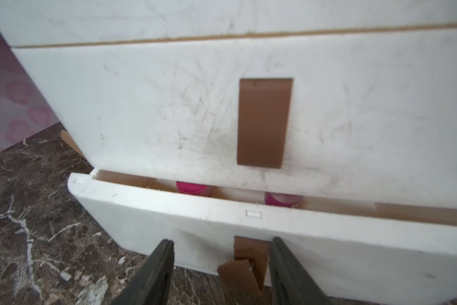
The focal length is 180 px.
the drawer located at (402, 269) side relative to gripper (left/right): right
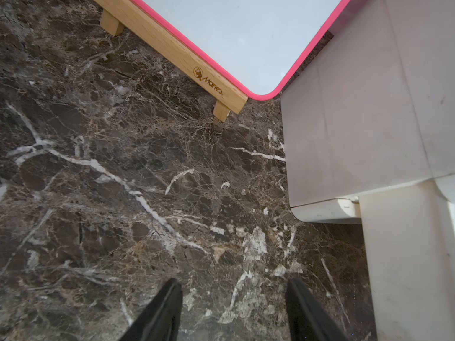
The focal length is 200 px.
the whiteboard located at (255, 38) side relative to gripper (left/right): right
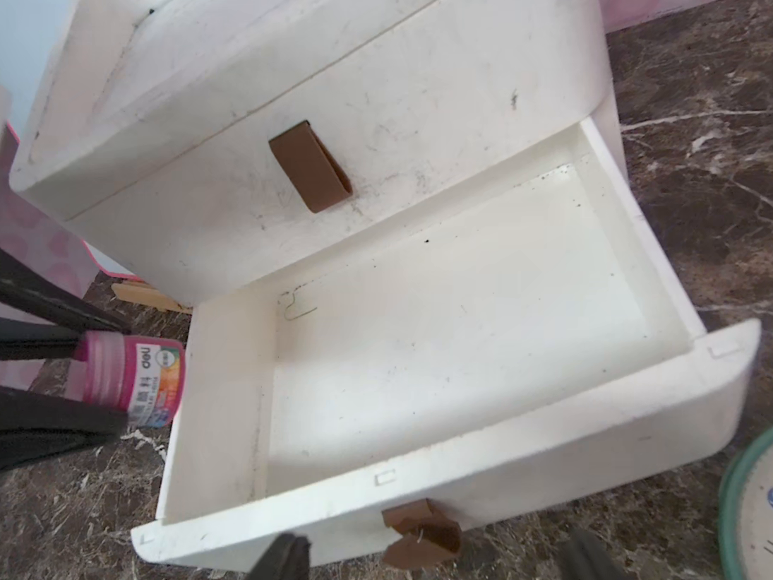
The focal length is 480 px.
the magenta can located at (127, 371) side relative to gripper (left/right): left
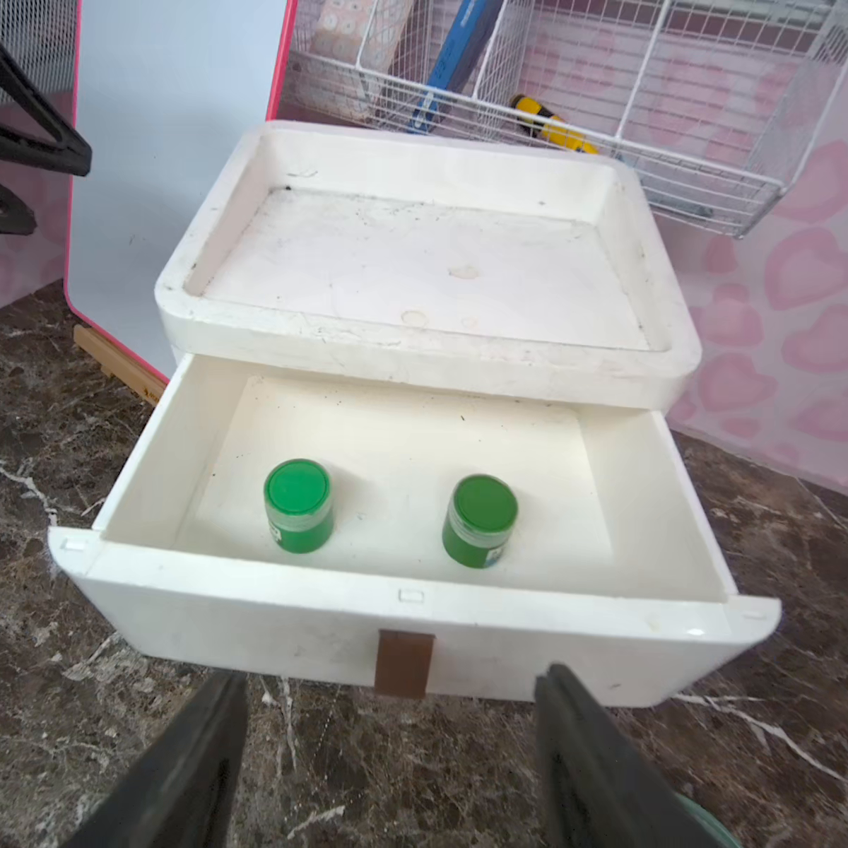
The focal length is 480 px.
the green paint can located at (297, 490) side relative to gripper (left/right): left
